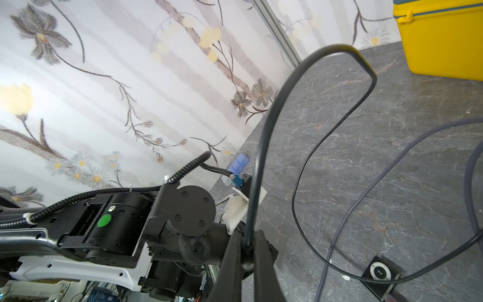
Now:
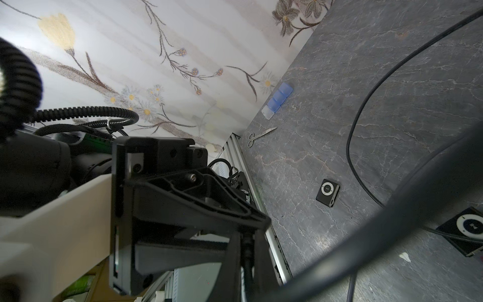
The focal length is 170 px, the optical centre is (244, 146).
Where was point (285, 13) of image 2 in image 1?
[241, 102]
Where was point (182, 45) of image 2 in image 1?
[149, 118]
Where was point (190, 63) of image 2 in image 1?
[155, 133]
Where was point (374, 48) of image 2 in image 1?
[303, 134]
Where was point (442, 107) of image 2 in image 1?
[348, 178]
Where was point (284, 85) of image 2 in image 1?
[241, 156]
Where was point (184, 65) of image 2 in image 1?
[148, 134]
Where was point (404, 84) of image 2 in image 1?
[324, 161]
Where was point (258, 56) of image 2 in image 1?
[219, 131]
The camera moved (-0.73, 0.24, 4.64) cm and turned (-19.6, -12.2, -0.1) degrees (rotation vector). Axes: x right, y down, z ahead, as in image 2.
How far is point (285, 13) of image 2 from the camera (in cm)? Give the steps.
In image 1: (241, 102)
Lens distortion: small, but non-square pixels can throw off triangulation
Depth by eye ≈ 55.3 cm
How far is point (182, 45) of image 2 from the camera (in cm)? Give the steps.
In image 1: (149, 118)
Lens distortion: small, but non-square pixels can throw off triangulation
Depth by eye ≈ 53.1 cm
